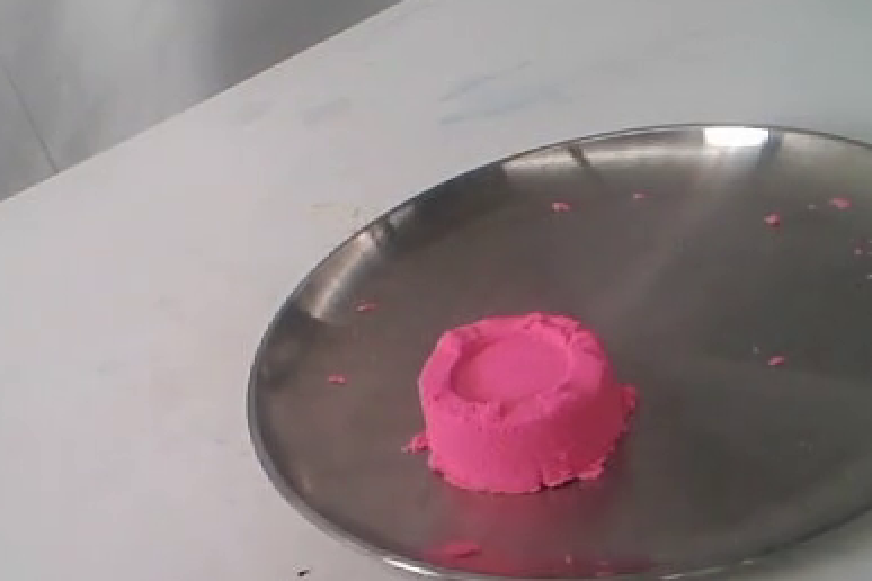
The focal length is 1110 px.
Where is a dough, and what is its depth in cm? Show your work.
Location: (521, 399)
Opposite edges: (421, 393), (629, 414)
Size in the image = √((629 − 421)² + (414 − 393)²) = 209 px
Physical size ≈ 6.7 cm
Depth = focal length × physical size / size in the image = 1110 × 6.7 / 209 = 35.6 cm
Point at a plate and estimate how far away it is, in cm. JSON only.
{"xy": [744, 474], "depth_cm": 33.1}
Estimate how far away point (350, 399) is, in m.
0.421
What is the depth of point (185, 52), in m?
0.836
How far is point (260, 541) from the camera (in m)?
0.379
